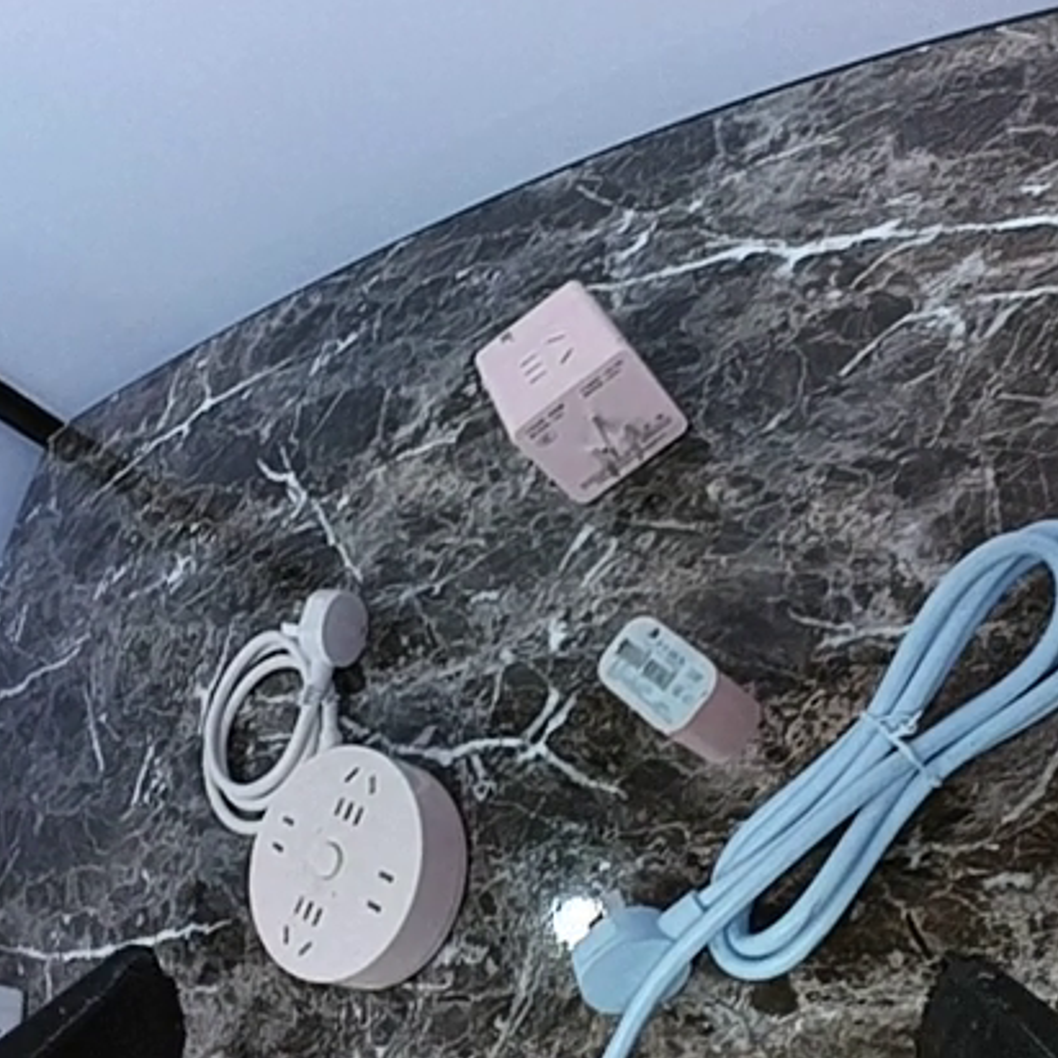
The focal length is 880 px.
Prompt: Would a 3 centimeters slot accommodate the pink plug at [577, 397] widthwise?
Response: No

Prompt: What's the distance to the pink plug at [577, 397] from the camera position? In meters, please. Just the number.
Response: 0.342

